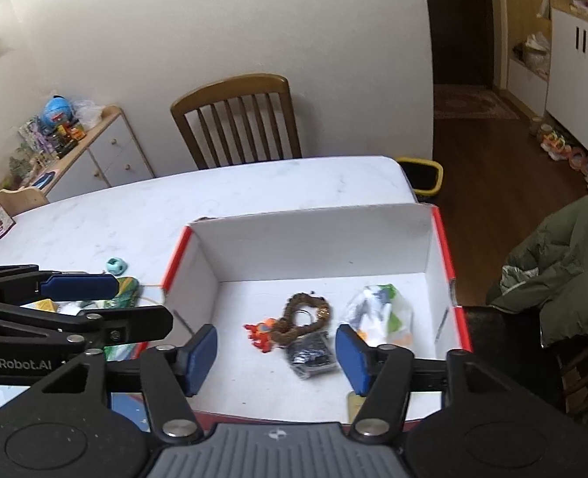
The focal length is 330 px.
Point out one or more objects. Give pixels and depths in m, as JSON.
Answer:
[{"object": "black packet", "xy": [310, 355], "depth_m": 0.316}, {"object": "white cardboard box", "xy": [310, 246], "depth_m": 0.378}, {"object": "yellow-rimmed bin", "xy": [419, 176], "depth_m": 1.319}, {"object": "wooden chair", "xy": [235, 119], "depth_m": 1.207}, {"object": "white table", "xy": [157, 219], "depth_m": 0.585}, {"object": "teal ball", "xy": [115, 266], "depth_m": 0.488}]

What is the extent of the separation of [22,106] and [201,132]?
84.8 centimetres

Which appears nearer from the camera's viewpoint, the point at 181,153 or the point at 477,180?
the point at 181,153

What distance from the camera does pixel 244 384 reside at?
33.1 centimetres

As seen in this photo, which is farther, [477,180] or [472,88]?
[472,88]

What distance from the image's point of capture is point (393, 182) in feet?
1.721

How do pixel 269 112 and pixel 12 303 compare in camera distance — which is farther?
pixel 269 112

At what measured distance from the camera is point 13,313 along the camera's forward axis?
0.326 ft

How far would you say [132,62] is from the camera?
1073mm

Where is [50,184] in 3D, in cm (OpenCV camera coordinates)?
(-77.9, -18.5, 83.6)

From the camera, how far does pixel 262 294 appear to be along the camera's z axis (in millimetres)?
414

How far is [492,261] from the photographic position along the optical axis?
1237mm

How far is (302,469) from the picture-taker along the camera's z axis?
0.044 meters

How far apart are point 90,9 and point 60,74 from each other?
13.97 inches

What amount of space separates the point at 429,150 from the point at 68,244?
1364 mm

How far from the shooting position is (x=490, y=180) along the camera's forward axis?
1.594 meters

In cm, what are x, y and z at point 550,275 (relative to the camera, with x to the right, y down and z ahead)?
(49.8, 6.3, 48.9)

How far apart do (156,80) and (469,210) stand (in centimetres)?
154.6
